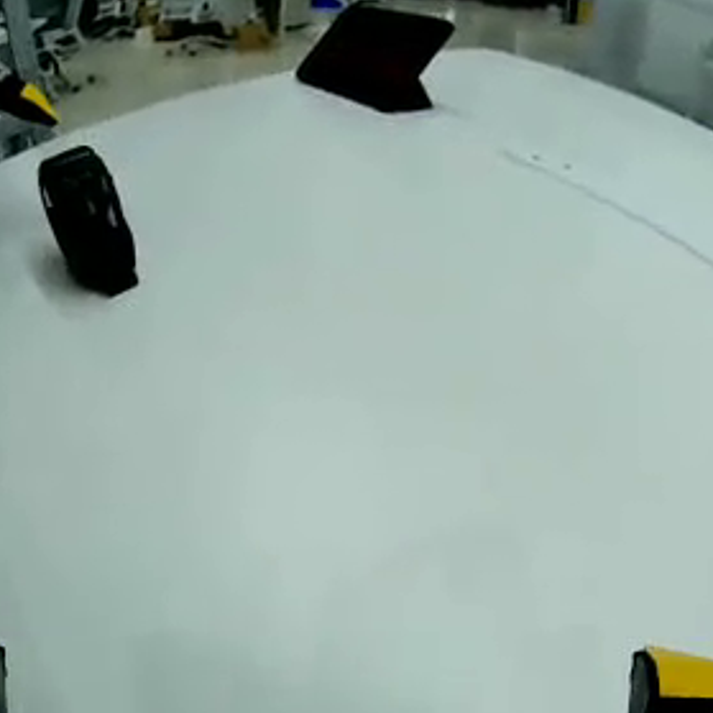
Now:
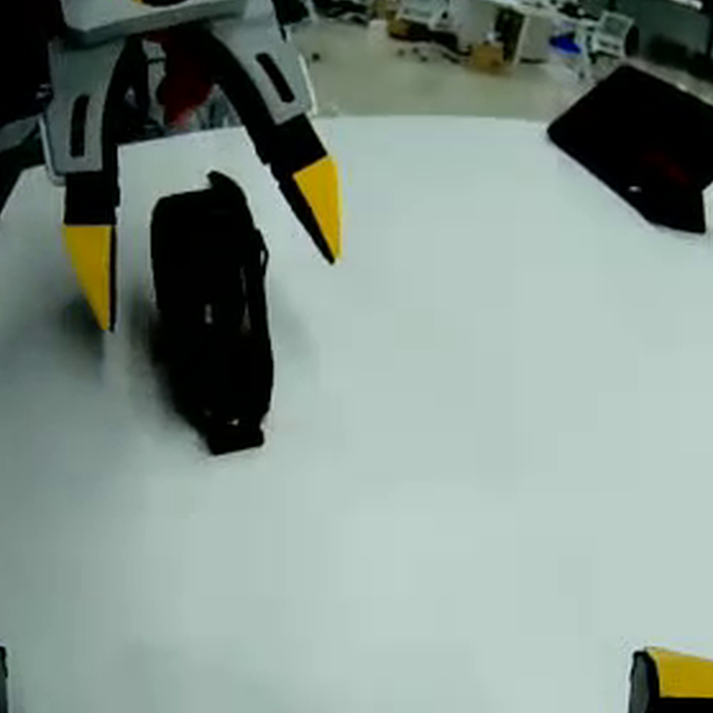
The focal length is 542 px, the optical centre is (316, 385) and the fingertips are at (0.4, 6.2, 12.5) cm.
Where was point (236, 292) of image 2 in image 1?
[103, 201]
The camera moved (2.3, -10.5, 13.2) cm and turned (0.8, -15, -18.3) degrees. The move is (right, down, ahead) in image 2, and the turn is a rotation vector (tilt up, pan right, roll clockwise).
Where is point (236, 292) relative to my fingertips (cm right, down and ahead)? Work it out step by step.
Same point in image 1: (103, 201)
Lens distortion: too large to triangulate
Depth: about 21.5 cm
Right of the camera = (x - centre x) * depth / focal length = (236 - 316) * 21.5 / 542 = -3.2 cm
Down from the camera = (y - centre y) * depth / focal length = (292 - 385) * 21.5 / 542 = -3.7 cm
Offset = (right, down, depth) - fingertips = (-3.2, -3.7, 21.5) - (0.4, 6.2, 12.5) = (-3.6, -9.9, 9.0) cm
Between the fingers? no
